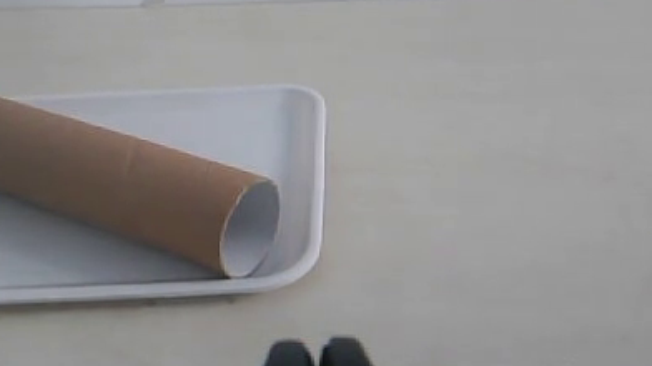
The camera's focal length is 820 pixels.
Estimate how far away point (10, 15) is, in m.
0.722
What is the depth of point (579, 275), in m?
0.386
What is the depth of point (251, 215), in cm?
40.0
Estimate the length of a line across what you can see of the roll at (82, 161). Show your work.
Physical size ~ 5.0 cm
Opposite edges: (63, 216), (96, 125)
Apparent size = sqrt((96 - 63)**2 + (216 - 125)**2) = 97 px
